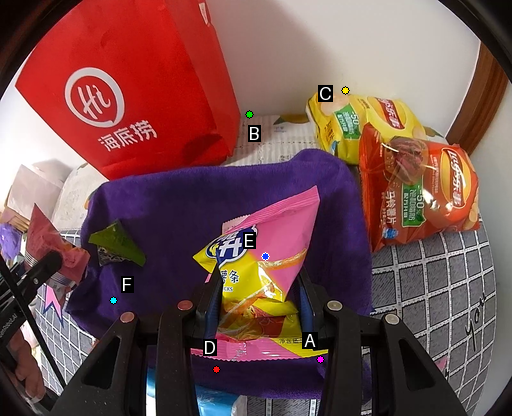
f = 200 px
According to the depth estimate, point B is 28.1 cm from the camera.
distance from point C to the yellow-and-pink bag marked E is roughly 28.6 cm
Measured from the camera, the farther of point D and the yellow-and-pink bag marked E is point D.
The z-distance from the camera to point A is 13.2 cm.
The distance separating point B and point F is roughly 33.3 cm.
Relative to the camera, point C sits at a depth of 23.5 cm.
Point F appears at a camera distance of 18.2 cm.
